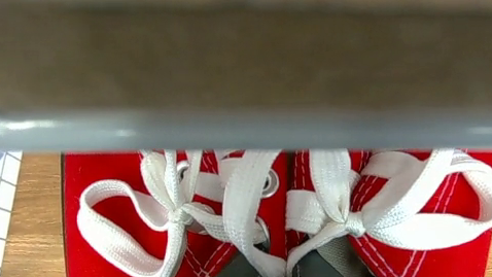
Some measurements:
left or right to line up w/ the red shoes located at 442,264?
Should be right.
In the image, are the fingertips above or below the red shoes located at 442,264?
The fingertips appear above the red shoes located at 442,264 in the image.
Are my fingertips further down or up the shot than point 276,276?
In the shot, the fingertips appear further up.
